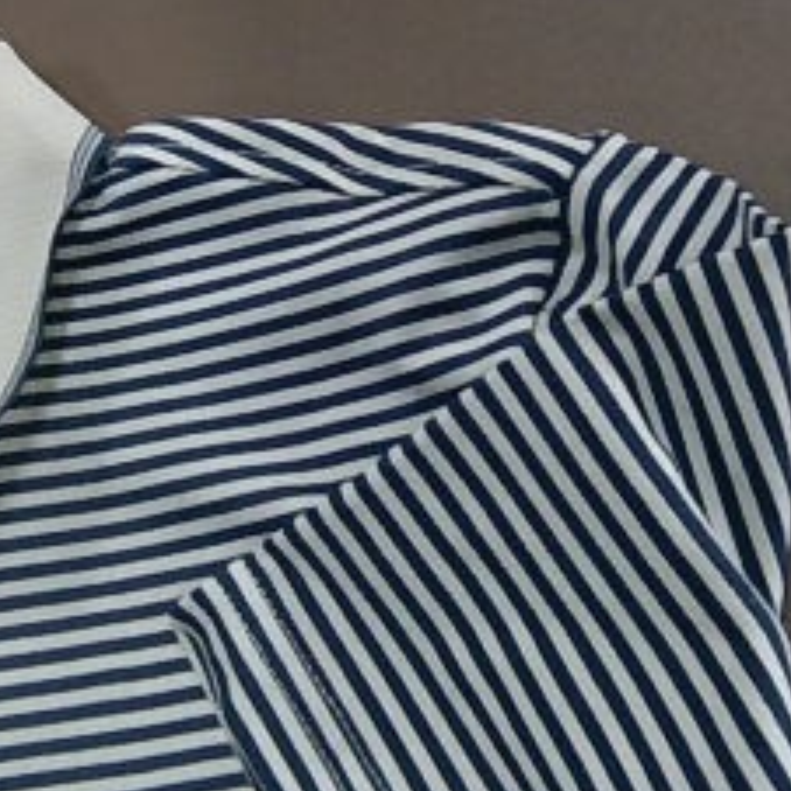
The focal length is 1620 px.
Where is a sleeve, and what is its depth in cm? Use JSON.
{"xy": [502, 677], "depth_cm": 30.0}
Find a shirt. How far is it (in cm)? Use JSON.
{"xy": [50, 642], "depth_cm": 34.5}
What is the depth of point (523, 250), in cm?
32.2
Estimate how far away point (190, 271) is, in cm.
35.4
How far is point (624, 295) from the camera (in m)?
0.301
